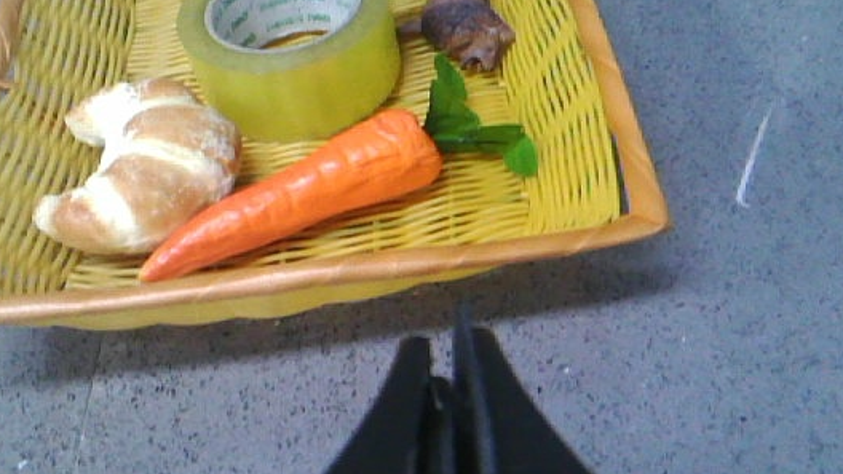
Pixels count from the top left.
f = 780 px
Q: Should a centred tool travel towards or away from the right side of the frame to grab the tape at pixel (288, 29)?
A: away from
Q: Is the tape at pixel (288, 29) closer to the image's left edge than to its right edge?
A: yes
